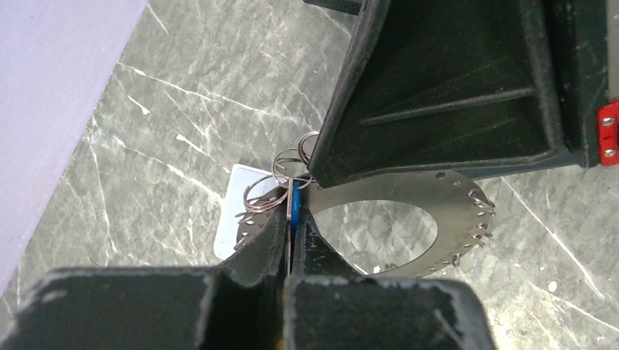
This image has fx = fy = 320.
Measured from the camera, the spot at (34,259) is 0.479 m away.
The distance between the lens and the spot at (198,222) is 0.380 m.
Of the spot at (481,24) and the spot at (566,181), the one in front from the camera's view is the spot at (481,24).
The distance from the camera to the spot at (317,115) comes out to 0.337 m.
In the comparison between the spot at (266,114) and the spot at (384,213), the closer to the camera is the spot at (384,213).
